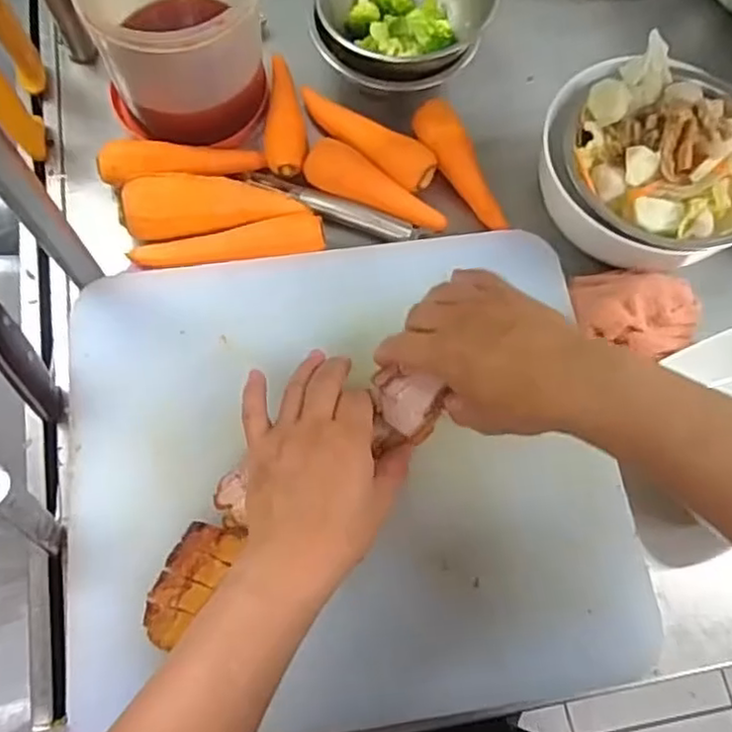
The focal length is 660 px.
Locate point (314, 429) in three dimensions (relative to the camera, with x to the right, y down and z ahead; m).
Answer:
(-0.032, 0.039, 0.406)

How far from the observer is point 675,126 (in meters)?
0.51

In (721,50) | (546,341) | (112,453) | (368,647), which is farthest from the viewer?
(721,50)

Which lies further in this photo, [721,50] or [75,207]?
[721,50]

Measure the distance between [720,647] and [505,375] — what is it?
28.2 cm

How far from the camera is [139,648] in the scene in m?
0.44

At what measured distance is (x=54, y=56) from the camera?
0.62 meters

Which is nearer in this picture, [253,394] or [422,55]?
[253,394]

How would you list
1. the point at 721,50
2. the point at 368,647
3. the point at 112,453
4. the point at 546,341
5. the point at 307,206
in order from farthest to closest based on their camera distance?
the point at 721,50, the point at 307,206, the point at 112,453, the point at 368,647, the point at 546,341

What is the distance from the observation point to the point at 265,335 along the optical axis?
0.51 metres

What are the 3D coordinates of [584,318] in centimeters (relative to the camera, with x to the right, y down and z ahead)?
(17.3, -3.8, 53.0)

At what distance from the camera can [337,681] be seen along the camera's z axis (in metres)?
0.42

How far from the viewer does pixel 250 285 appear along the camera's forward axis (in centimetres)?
53.0

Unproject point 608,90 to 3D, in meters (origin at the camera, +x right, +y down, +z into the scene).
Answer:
(0.195, -0.222, 0.531)

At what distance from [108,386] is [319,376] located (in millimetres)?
168

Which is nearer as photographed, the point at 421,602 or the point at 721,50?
the point at 421,602

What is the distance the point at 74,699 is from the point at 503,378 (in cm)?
34.1

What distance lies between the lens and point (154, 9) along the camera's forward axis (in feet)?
1.82

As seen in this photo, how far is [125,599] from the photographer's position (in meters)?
0.45

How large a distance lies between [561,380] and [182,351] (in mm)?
283

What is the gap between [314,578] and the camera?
14.73 inches

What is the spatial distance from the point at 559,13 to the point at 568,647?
0.63 meters

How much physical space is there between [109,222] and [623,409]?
0.46 metres
